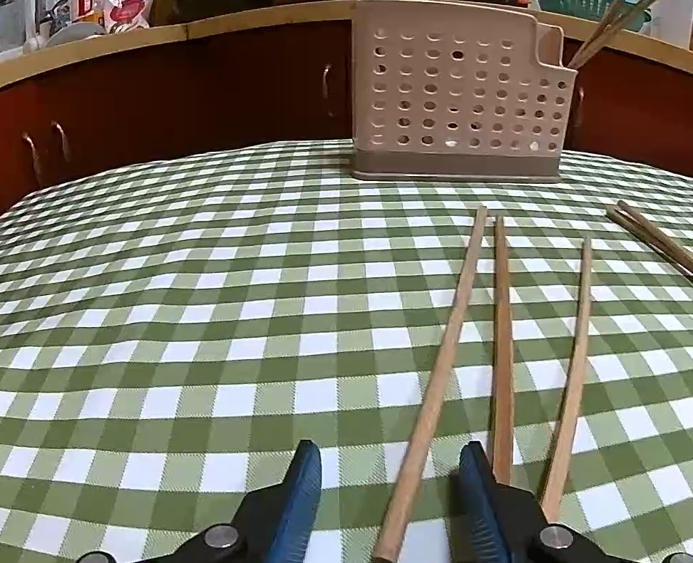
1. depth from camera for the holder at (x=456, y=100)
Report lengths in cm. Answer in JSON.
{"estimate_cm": 31.1}
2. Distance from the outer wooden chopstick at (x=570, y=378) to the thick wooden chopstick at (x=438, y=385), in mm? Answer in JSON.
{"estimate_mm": 52}
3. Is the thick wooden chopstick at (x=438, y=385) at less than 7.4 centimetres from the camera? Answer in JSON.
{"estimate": false}
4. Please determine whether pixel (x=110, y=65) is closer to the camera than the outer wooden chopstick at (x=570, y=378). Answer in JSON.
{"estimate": false}
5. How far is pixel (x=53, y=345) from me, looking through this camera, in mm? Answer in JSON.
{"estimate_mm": 178}
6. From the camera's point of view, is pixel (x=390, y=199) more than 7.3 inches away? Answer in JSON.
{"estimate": true}
